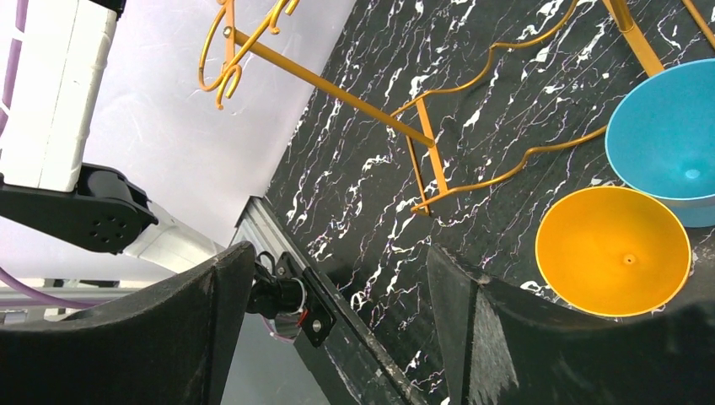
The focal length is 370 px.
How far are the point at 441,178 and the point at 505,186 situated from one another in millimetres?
93

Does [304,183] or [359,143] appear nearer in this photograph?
[359,143]

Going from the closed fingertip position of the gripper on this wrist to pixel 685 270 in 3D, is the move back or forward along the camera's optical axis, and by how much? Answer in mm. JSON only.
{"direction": "forward", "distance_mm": 55}

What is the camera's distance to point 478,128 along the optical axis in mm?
491

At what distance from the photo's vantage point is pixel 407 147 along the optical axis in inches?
22.42

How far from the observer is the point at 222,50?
2.177 ft

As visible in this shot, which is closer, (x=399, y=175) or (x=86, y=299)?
(x=399, y=175)

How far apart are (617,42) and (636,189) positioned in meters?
0.26

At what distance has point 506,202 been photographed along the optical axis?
44.8 centimetres

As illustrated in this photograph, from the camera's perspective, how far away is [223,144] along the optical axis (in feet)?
2.50

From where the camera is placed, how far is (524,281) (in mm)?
418

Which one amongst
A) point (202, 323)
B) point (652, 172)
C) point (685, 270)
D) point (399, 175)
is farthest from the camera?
point (399, 175)

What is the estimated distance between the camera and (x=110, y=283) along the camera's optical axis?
78.3cm

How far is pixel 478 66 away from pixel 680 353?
1.742 feet

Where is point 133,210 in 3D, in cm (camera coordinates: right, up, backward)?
(-23.6, -0.5, -38.1)

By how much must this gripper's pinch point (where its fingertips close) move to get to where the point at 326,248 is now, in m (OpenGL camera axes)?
(-0.049, -0.059, -0.513)

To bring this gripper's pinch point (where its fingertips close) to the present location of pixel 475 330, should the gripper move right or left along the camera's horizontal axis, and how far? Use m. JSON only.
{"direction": "right", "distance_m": 0.037}

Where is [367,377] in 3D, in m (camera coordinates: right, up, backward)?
(0.014, -0.259, -0.551)

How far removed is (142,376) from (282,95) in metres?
0.76

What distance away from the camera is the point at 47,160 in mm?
330

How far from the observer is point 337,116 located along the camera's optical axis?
2.301 ft

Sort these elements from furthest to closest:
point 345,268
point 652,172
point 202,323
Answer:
point 345,268
point 652,172
point 202,323

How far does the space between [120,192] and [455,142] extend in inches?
16.39

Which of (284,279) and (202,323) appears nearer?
(202,323)

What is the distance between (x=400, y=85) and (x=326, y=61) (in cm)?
22.9

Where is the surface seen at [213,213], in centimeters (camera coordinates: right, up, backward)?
(-33.1, -1.8, -83.6)

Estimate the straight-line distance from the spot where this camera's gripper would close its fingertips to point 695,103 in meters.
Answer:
0.26
